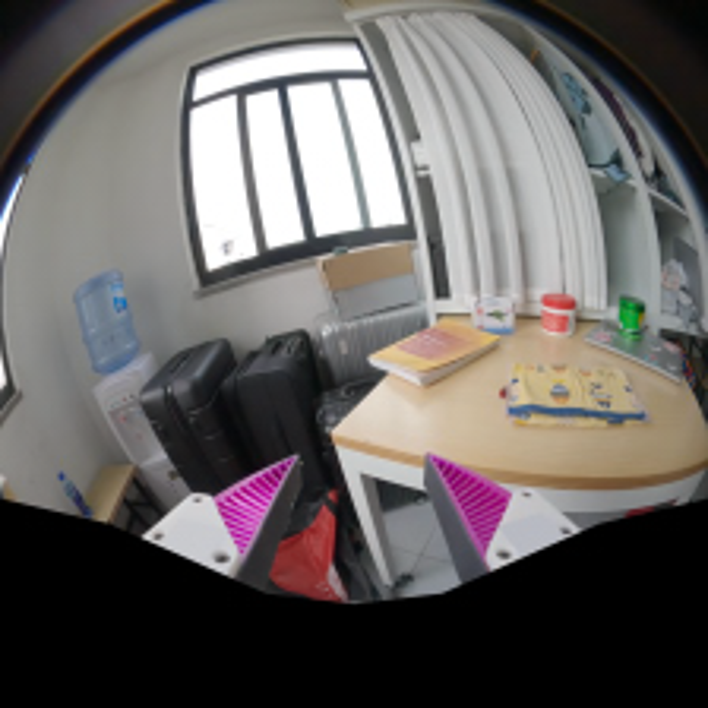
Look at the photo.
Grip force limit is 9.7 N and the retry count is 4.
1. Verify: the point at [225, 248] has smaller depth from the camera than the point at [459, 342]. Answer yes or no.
no
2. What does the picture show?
A fisheye view of a room with a light wood table holding a book, a folded yellow cloth and small containers, beside suitcases, a water dispenser and a window.
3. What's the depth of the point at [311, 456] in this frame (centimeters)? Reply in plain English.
From the viewpoint of this photo, the point at [311, 456] is 87.8 centimetres away.
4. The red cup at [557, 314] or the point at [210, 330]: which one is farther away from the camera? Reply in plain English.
Looking at the red cup at [557, 314] and the point at [210, 330], the one further back is the point at [210, 330].
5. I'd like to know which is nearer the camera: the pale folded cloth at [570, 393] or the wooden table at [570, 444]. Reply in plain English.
Of the pale folded cloth at [570, 393] and the wooden table at [570, 444], nearest the camera position is the wooden table.
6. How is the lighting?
Daylit, with an overexposed window
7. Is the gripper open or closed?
Open
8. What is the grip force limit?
9.7 N
